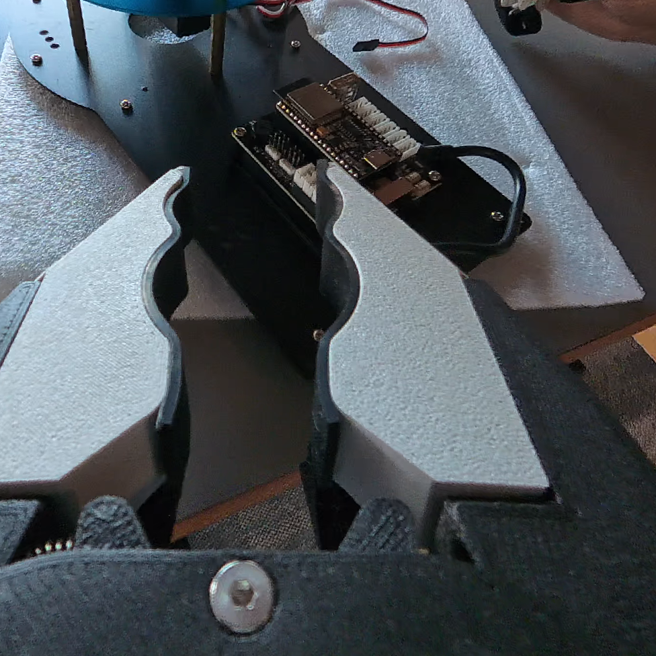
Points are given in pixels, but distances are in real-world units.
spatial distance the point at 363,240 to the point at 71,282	2 inches
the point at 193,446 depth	7 inches
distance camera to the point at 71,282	4 inches
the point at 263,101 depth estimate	10 inches
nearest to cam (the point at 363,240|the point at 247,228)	The point at 363,240
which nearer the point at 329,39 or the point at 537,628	The point at 537,628
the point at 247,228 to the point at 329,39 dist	6 inches
